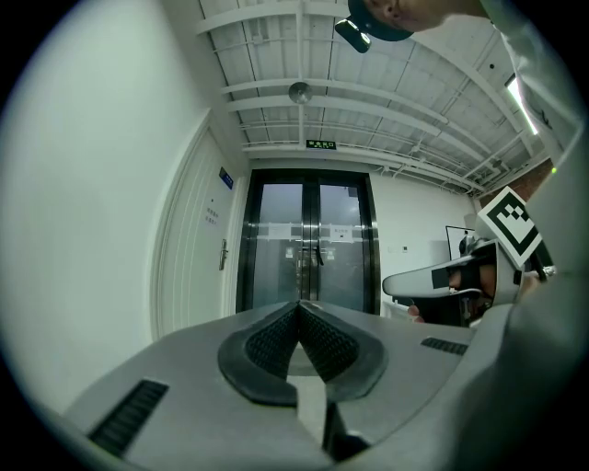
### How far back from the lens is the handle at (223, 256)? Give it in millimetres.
Its depth is about 1407 mm.

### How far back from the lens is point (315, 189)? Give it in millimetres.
Its depth is about 2034 mm.

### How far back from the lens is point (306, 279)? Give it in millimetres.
Its depth is about 1761 mm.

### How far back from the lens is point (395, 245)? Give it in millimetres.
Its depth is about 1732 mm.

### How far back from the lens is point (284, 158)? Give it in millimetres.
Its depth is about 2078 mm.

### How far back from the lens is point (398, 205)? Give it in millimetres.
Its depth is about 1862 mm.

